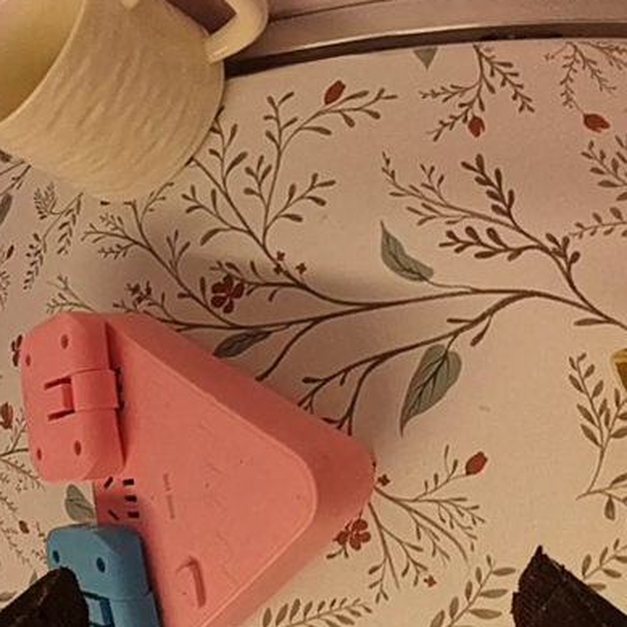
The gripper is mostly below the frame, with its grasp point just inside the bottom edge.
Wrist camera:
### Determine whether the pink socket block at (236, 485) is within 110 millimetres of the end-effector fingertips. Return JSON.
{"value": true}

